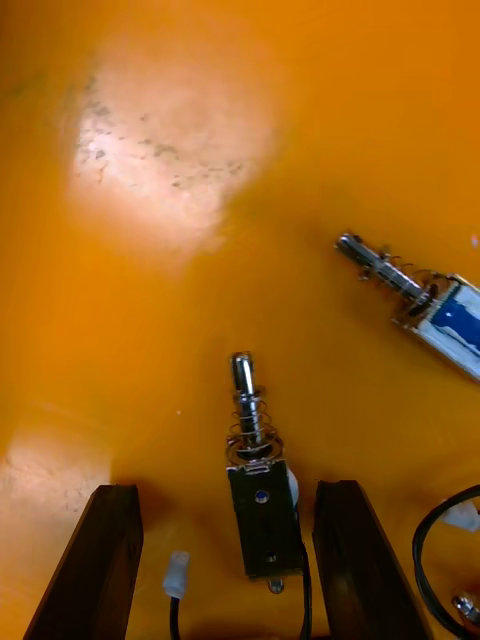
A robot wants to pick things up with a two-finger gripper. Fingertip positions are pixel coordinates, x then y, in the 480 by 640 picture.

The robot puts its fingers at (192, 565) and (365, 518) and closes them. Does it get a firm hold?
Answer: Yes

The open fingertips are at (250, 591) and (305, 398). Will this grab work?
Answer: Yes

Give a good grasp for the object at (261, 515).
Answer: [[192, 506], [343, 485]]

